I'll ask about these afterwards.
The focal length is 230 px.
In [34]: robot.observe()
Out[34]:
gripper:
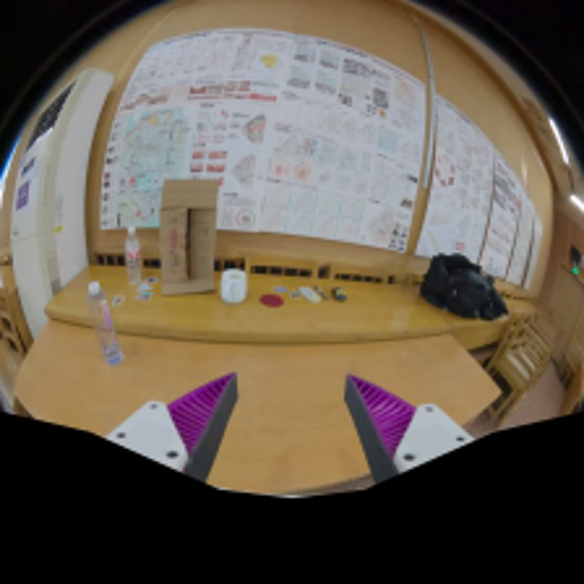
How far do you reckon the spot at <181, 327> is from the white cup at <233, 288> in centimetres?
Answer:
22 cm
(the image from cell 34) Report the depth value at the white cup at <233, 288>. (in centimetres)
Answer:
73 cm
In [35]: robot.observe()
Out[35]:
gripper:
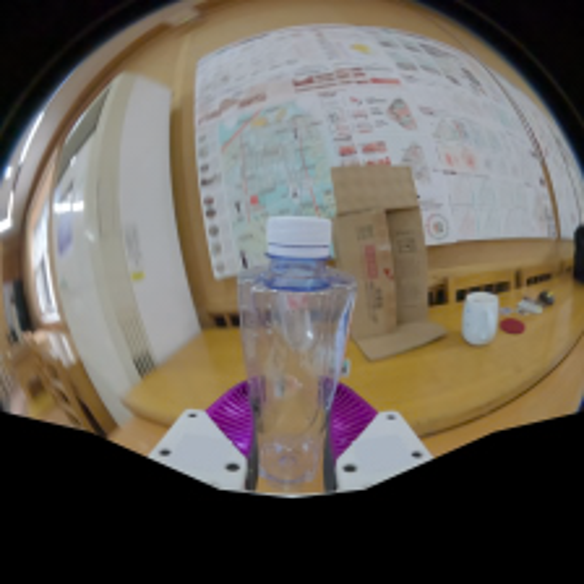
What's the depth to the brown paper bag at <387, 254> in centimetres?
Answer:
47 cm
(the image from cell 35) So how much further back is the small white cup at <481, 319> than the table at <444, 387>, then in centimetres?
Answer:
4 cm
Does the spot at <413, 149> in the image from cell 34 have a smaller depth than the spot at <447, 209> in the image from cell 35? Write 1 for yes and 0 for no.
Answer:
0
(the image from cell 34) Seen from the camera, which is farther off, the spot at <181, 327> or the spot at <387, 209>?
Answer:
the spot at <387, 209>
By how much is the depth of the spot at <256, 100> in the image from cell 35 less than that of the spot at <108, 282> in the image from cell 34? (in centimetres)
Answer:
11 cm
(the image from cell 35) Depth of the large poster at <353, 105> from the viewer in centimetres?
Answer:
55 cm
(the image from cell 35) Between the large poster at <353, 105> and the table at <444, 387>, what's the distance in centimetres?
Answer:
83 cm
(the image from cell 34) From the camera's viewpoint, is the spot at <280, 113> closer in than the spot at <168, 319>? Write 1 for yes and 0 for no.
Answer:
0
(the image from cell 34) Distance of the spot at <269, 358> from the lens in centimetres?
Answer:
64 cm
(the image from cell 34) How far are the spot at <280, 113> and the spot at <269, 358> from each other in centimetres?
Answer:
98 cm
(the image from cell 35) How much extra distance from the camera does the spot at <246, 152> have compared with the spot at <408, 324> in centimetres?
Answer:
13 cm
